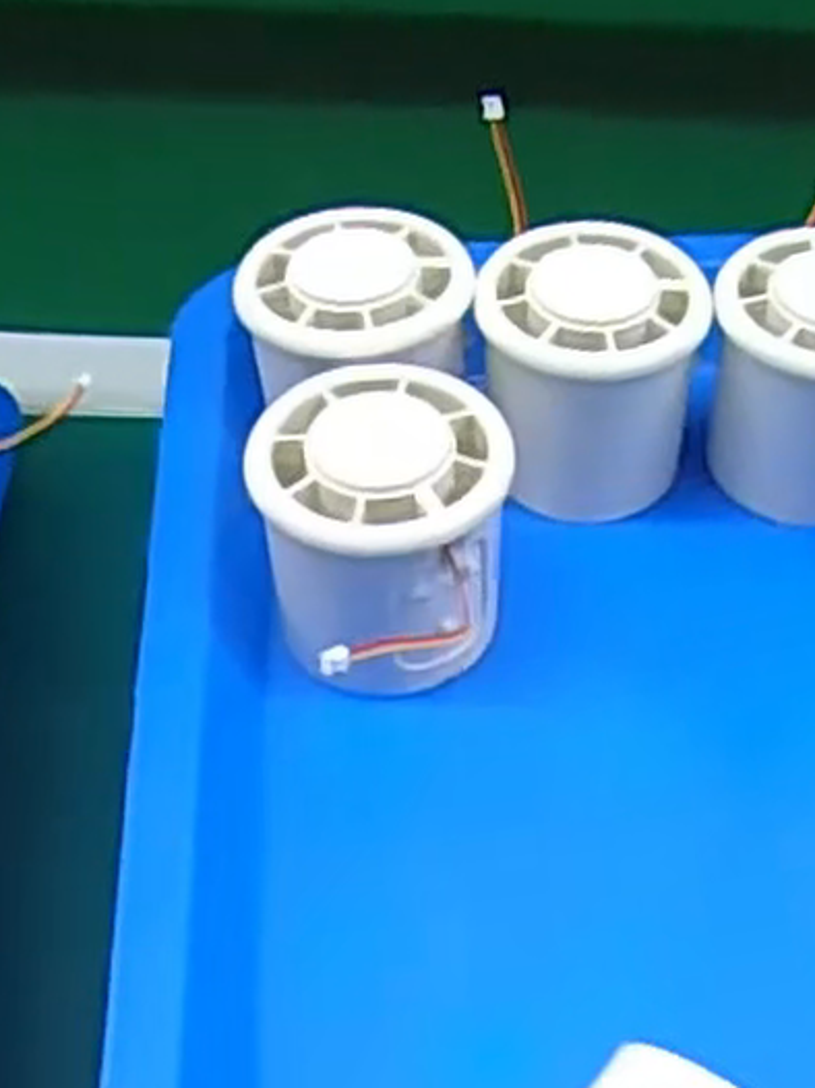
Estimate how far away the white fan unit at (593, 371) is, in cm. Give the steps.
Edges: (593, 220), (593, 522)
Physical size ≈ 7.7 cm
Apparent size = 522 - 220 = 302 px
Focal length ≈ 1550 px
Depth = focal length * physical size / apparent size = 1550 * 7.7 / 302 = 39.5 cm
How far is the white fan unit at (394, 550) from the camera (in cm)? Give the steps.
Edges: (384, 364), (384, 697)
Physical size ≈ 7.5 cm
Apparent size = 697 - 364 = 333 px
Depth = focal length * physical size / apparent size = 1550 * 7.5 / 333 = 34.9 cm
